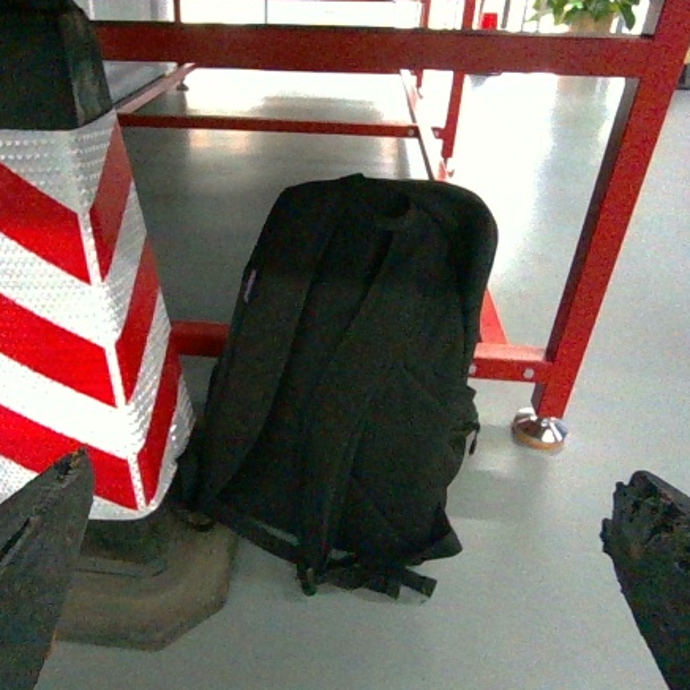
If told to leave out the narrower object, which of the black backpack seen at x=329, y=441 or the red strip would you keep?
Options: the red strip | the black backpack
the black backpack
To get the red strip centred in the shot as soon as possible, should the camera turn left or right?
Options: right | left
left
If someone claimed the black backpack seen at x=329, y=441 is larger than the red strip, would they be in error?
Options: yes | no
no
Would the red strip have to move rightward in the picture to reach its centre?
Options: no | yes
yes
